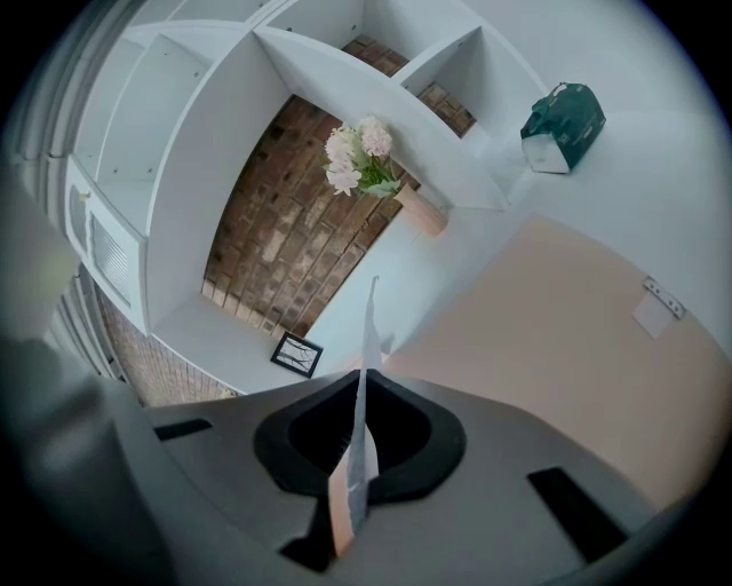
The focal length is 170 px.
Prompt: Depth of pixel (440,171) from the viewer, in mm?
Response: 276 mm

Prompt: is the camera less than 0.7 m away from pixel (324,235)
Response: yes

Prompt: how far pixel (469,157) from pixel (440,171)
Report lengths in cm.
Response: 9.1 cm

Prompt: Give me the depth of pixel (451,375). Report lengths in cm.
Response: 17.4 cm

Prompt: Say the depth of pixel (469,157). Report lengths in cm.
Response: 19.2 cm

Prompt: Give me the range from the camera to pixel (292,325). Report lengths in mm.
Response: 665 mm

